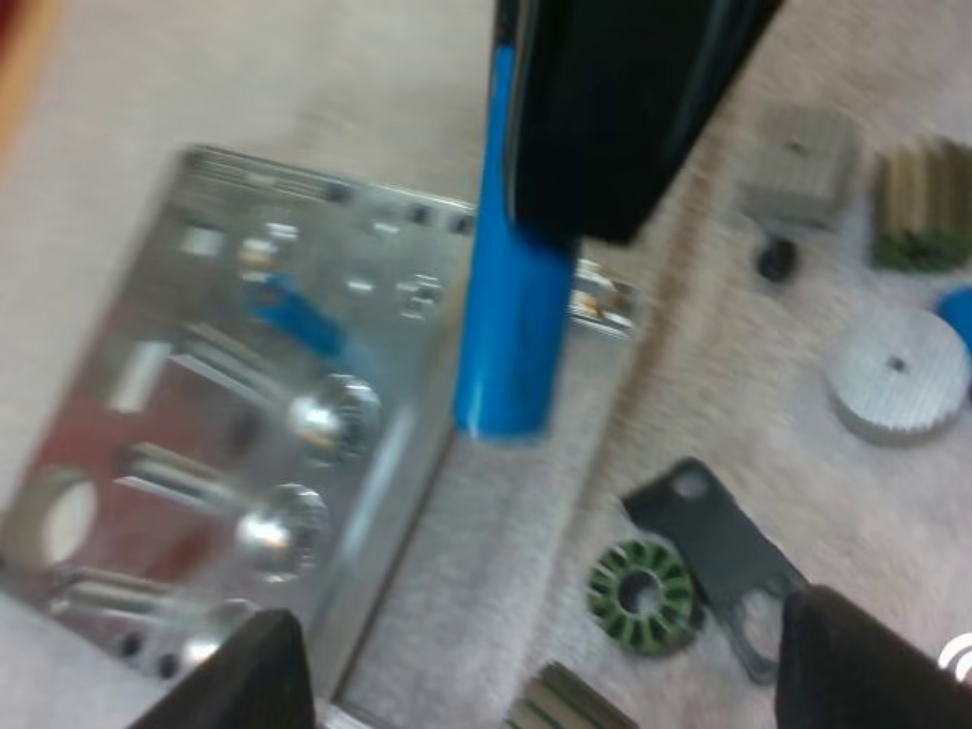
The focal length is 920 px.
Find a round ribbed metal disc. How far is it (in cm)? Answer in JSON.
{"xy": [899, 375], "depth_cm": 34.2}
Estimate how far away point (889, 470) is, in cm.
35.7
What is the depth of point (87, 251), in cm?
54.3
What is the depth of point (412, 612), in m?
0.404
